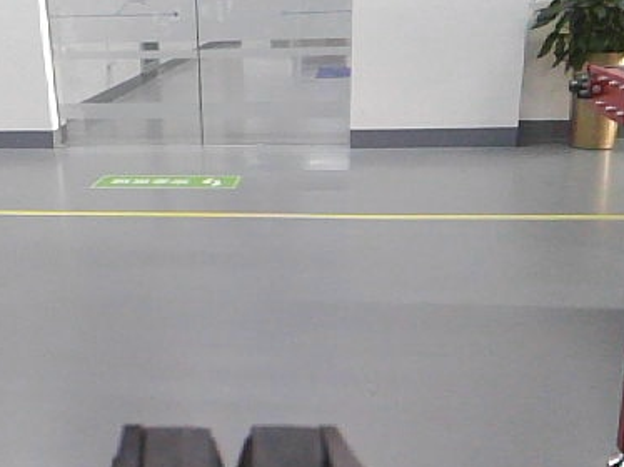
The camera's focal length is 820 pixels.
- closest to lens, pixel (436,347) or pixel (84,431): Pixel (84,431)
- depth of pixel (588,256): 300 cm
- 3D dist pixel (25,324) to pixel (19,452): 74 cm
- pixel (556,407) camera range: 198 cm
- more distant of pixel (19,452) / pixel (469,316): Pixel (469,316)
